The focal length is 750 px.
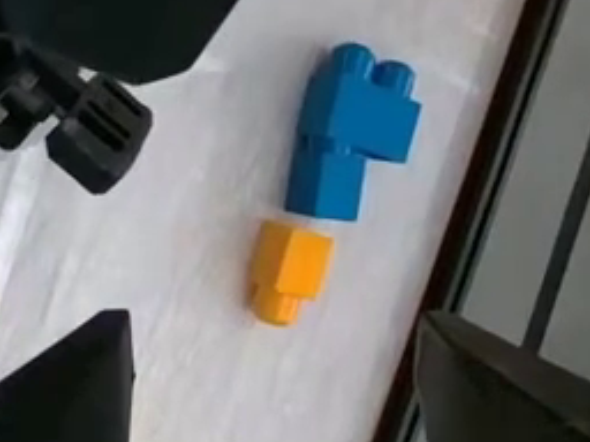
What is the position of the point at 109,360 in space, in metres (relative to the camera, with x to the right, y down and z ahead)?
(-0.022, 0.016, 0.085)

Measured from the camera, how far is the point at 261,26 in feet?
1.429

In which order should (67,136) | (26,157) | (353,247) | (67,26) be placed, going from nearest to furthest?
(67,26)
(67,136)
(26,157)
(353,247)

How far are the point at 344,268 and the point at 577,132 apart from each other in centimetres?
160.7

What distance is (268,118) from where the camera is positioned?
0.446m

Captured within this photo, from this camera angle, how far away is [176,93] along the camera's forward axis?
410 mm

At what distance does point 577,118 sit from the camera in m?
1.931

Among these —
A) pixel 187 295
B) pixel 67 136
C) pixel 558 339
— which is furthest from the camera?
pixel 558 339

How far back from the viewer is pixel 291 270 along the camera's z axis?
431 millimetres

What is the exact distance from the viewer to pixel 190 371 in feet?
1.441

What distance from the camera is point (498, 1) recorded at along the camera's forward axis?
0.536 metres

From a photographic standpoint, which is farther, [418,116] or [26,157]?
[418,116]

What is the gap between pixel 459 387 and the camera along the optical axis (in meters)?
0.095

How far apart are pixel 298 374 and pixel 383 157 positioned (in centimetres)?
14.8

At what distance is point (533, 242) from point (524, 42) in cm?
143.6

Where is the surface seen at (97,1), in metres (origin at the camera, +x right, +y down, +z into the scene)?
(-0.049, -0.055, 0.182)

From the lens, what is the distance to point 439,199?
531mm

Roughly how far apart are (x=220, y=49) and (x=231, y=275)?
132 mm

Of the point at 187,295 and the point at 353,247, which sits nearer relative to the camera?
the point at 187,295

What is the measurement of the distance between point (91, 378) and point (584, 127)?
2.027m

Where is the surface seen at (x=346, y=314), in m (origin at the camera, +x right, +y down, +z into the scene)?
(0.033, 0.061, 0.500)

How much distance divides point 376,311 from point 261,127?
0.507 ft

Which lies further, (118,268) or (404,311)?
(404,311)
